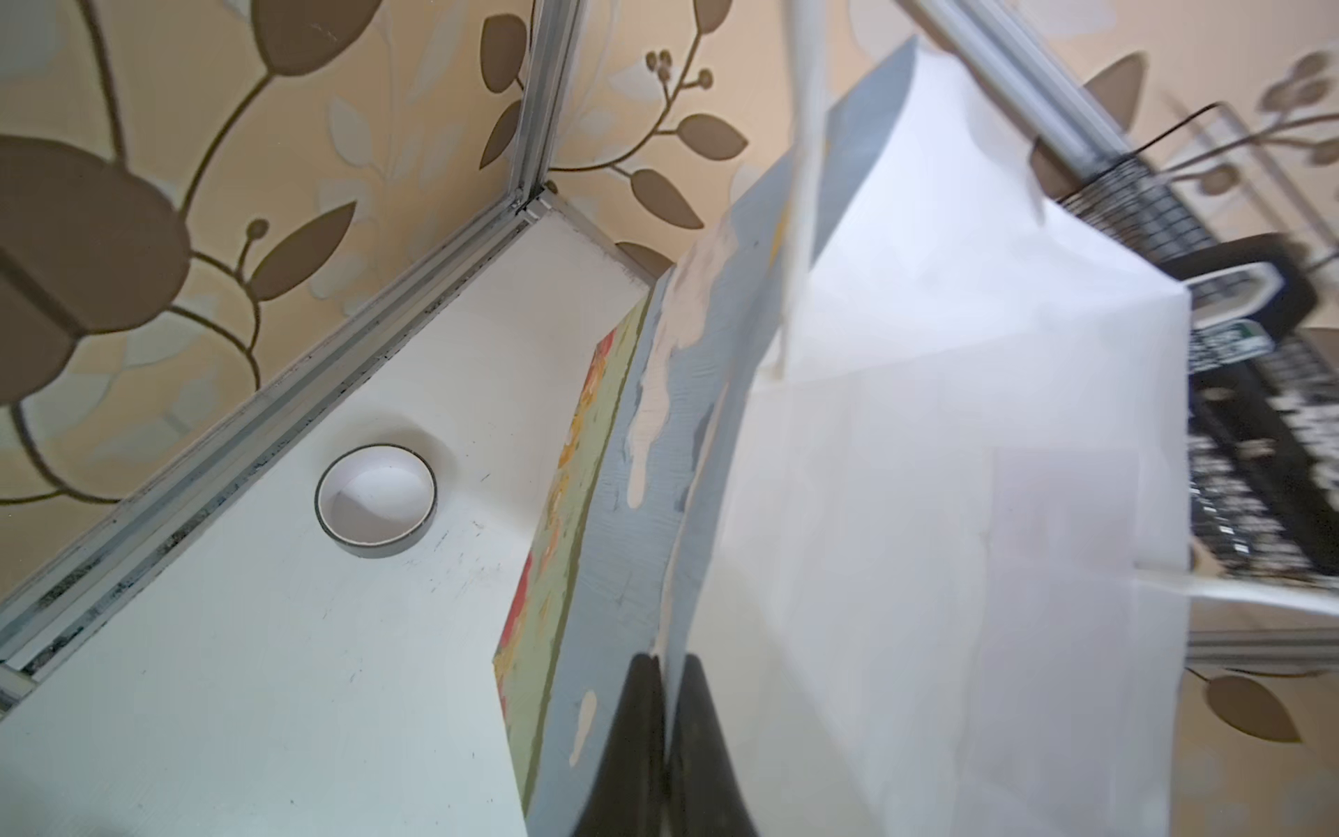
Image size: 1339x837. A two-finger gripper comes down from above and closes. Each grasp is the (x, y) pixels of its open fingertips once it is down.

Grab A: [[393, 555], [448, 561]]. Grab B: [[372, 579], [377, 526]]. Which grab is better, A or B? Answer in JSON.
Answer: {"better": "B", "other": "finger_hits_object"}

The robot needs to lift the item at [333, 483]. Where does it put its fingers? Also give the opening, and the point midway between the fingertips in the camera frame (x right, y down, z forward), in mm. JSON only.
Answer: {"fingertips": [[308, 530], [349, 515]], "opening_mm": 29, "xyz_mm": [-283, 81, 390]}

